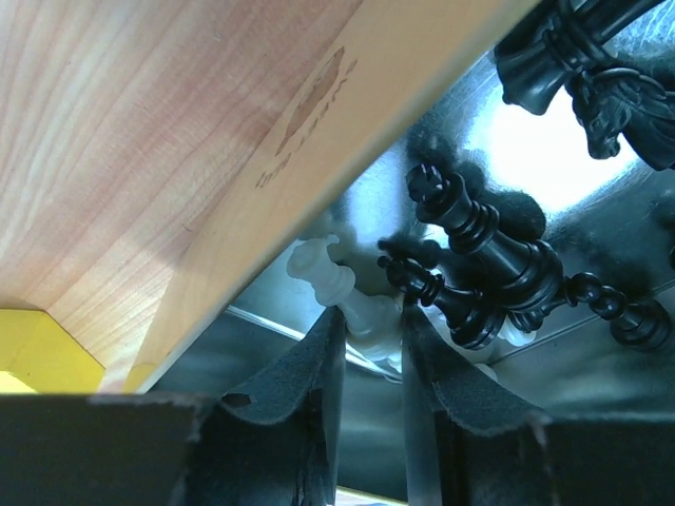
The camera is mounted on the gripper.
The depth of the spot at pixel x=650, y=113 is 3.0 inches.
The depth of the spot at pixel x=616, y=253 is 4.6 inches.
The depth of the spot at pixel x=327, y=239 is 4.9 inches.
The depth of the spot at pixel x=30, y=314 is 7.0 inches.
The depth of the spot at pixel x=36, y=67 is 3.9 inches.
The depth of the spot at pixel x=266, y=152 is 3.6 inches.
